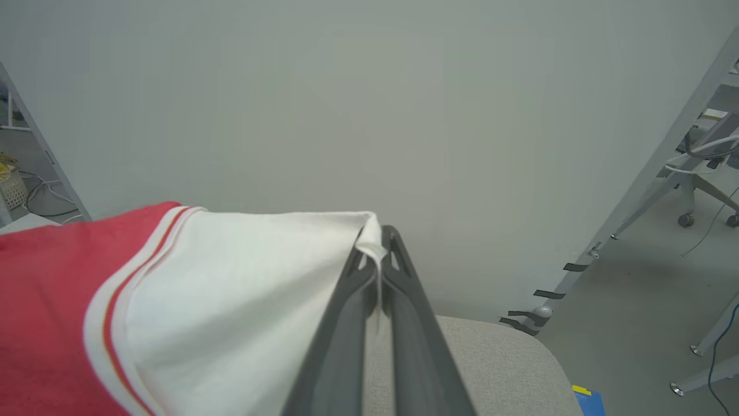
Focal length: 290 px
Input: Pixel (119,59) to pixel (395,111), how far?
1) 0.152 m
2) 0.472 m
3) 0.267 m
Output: 2)
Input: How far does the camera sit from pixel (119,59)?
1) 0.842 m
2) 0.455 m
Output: 2)
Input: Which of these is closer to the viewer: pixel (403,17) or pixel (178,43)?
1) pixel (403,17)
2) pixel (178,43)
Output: 1)
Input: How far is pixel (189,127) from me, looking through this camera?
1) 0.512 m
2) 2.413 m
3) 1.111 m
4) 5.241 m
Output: 1)
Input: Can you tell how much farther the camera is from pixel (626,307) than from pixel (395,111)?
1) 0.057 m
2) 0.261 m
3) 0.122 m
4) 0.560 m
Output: 4)
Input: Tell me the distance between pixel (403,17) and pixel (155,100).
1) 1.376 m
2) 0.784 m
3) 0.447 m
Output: 3)
